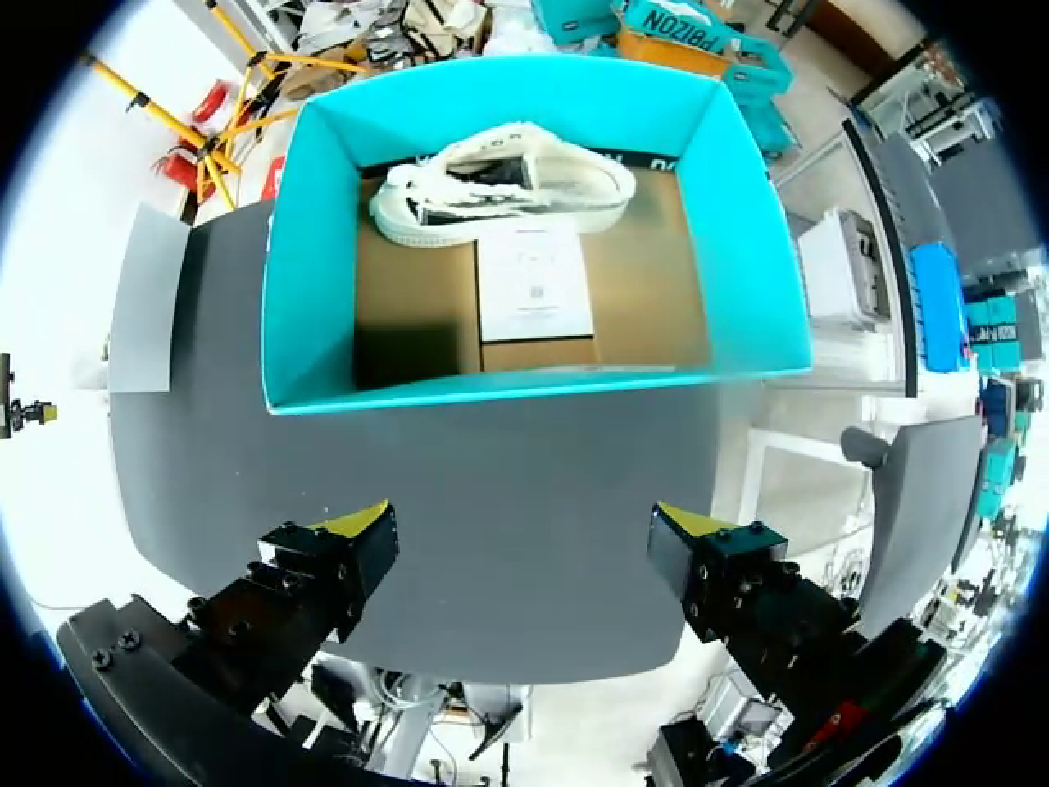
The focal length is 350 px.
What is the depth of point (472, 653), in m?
0.355
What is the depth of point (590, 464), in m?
0.352
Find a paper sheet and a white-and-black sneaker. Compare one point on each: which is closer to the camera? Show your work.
Paper sheet: pixel (533, 279), depth ≈ 34.3 cm
White-and-black sneaker: pixel (500, 184), depth ≈ 28.0 cm
Depths: 28.0 < 34.3
Closer to the camera: white-and-black sneaker
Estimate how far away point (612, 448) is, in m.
0.352
